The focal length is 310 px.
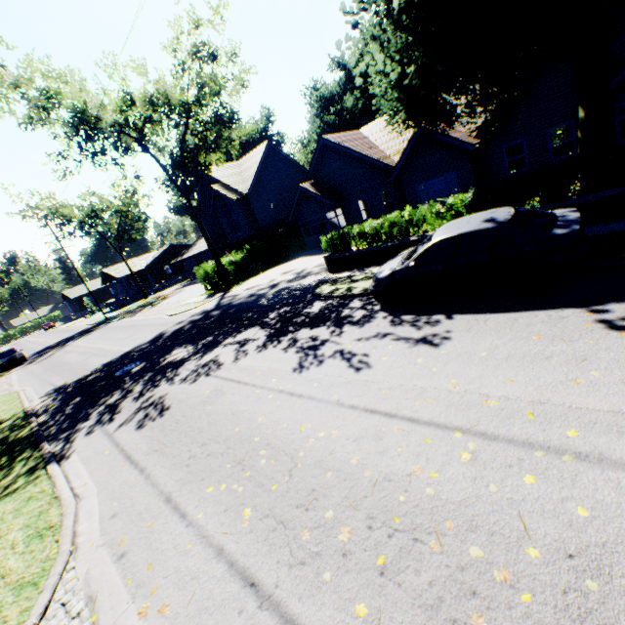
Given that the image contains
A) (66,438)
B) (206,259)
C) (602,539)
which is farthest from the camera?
(206,259)

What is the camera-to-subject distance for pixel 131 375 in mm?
12141

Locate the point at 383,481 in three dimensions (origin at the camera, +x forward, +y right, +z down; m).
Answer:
(3.77, 0.85, 2.05)

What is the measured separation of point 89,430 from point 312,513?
8010mm

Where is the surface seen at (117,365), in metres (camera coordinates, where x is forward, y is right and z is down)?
(14.48, -9.03, 2.47)

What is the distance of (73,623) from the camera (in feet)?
11.7

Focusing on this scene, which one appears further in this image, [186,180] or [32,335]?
[32,335]

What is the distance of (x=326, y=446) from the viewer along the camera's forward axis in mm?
4672

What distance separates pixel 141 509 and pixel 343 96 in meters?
73.3

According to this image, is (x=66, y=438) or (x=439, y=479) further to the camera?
(x=66, y=438)

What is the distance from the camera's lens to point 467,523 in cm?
302

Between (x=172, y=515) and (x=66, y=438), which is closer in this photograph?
(x=172, y=515)

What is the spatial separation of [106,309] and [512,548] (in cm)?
7465

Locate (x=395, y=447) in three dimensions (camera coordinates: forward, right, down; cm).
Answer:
(418, 112, 181)

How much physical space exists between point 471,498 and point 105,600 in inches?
171

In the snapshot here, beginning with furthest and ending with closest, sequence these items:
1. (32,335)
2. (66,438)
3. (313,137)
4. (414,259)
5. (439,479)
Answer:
(32,335) → (313,137) → (66,438) → (414,259) → (439,479)

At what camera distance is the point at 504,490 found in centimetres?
318

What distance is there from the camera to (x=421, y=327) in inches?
278

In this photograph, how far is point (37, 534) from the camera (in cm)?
514

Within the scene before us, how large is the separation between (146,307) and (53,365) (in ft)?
45.5

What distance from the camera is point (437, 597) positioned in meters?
2.59

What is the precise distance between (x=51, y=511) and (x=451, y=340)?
801 cm

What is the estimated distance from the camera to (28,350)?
135 ft
